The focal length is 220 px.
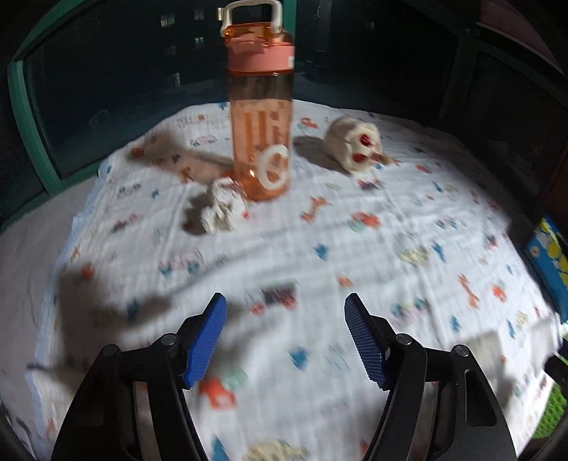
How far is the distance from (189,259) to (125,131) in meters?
0.371

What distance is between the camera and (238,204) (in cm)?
21.7

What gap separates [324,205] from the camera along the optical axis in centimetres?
27.5

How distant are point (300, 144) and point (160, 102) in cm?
30.5

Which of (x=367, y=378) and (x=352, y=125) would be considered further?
(x=352, y=125)

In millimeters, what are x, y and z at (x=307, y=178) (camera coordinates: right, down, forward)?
(36, -93, 312)

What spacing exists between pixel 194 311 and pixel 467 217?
16.97 inches

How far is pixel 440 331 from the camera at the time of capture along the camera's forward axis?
6.74 inches

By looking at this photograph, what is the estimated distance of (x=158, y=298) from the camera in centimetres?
18.9

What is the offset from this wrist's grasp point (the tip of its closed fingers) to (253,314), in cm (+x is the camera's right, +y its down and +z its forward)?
(-2.6, 3.0, 5.7)

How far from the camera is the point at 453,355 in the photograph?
0.197 feet

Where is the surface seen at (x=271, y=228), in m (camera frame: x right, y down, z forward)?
(-0.014, -0.015, 0.250)

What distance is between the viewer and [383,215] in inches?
10.57

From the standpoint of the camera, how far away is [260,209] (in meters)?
0.268

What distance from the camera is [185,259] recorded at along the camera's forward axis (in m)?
0.219

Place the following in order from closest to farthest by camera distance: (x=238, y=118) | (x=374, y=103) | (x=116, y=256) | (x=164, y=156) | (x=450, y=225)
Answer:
(x=238, y=118)
(x=116, y=256)
(x=450, y=225)
(x=164, y=156)
(x=374, y=103)

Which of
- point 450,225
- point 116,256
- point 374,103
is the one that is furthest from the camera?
point 374,103

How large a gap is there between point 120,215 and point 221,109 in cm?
27.0

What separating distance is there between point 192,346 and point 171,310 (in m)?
0.130

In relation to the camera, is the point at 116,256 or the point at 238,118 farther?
the point at 116,256

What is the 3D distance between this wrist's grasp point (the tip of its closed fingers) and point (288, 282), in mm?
78

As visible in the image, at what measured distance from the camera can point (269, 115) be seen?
19.4 centimetres

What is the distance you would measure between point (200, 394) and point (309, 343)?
104 millimetres

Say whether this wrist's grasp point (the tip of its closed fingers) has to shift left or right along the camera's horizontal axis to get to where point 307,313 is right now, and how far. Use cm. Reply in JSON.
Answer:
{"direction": "right", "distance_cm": 2.2}

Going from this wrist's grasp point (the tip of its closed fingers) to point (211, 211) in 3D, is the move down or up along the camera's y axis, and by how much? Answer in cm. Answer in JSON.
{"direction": "up", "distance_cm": 6.5}

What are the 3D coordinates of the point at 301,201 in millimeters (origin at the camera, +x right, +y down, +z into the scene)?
(24, -52, 280)

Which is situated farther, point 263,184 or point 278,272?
point 263,184
